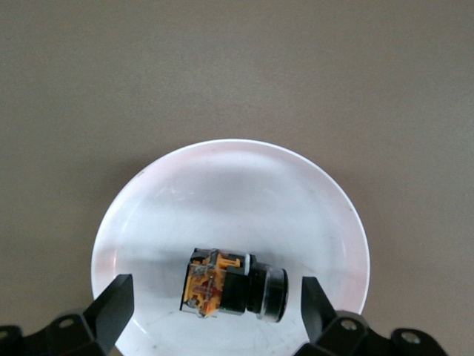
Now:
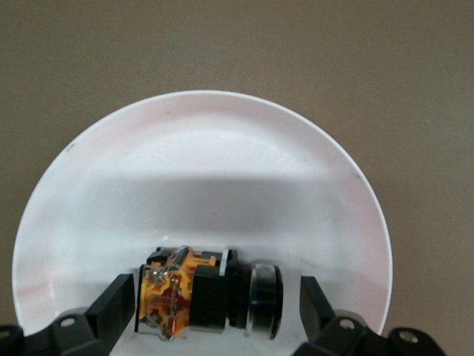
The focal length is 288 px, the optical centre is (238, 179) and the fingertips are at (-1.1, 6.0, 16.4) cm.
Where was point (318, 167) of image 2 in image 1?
[321, 198]
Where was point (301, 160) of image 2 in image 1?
[308, 192]
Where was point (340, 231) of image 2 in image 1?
[333, 245]
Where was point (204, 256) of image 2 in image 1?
[231, 258]
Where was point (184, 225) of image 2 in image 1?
[216, 233]
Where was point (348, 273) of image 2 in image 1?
[337, 274]
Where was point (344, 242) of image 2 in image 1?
[336, 253]
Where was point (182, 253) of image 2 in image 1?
[214, 254]
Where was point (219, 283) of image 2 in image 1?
[244, 280]
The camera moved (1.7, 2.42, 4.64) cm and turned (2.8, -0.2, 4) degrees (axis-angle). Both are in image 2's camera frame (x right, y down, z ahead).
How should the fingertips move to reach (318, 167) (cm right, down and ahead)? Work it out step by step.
Match in image 1: (321, 198)
Lens distortion: small
Without the rotation = (321, 198) rotated by (-2.8, 0.2, -4) degrees = (324, 206)
Shift in y = 206 - 167 = 39 px
Pixels from centre = 206 - 179 = 27 px
Depth = (focal length * move down - pixels from centre * move ahead) / shift = (288 * 2.42 - 27 * 4.64) / 39 = (696.96 - 125.28) / 39 = 571.68 / 39 = 14.7 cm
Right of the camera = (x - centre x) * depth / focal length = (318 - 238) * 14.7 / 288 = 4.1 cm
Down from the camera = (y - centre y) * depth / focal length = (167 - 179) * 14.7 / 288 = -0.6 cm
Offset = (right, down, depth) - fingertips = (4.1, -0.6, 14.7) - (-1.1, 6.0, 16.4) = (5.2, -6.6, -1.7) cm
Between the fingers? no
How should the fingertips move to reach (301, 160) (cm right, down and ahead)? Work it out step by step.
Match in image 1: (308, 192)
Lens distortion: small
Without the rotation = (308, 192) rotated by (-2.8, 0.2, -4) degrees = (311, 201)
Shift in y = 201 - 160 = 41 px
Pixels from centre = 201 - 179 = 22 px
Depth = (focal length * move down - pixels from centre * move ahead) / shift = (288 * 2.42 - 22 * 4.64) / 41 = (696.96 - 102.08) / 41 = 594.88 / 41 = 14.5 cm
Right of the camera = (x - centre x) * depth / focal length = (301 - 238) * 14.5 / 288 = 3.2 cm
Down from the camera = (y - centre y) * depth / focal length = (160 - 179) * 14.5 / 288 = -1.0 cm
Offset = (right, down, depth) - fingertips = (3.2, -1.0, 14.5) - (-1.1, 6.0, 16.4) = (4.3, -7.0, -1.9) cm
Between the fingers? no
